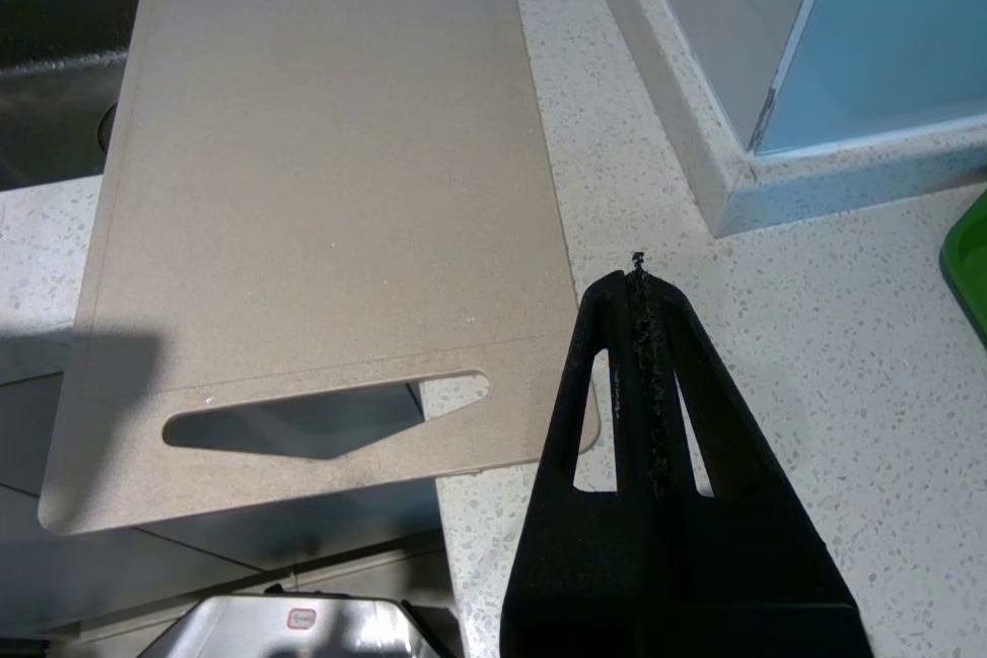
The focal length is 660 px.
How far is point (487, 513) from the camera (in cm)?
28.5
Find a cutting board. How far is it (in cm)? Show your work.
Position in the image: (327, 257)
Endpoints: (87, 259), (554, 192)
Size in the image = sqrt((554 - 87)^2 + (259 - 192)^2) = 472 px
Actual size ≈ 25.0 cm
Depth = focal length * actual size / size in the image = 660 * 25.0 / 472 = 35.0 cm
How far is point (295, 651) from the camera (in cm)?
80.1
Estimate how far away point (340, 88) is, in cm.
40.1
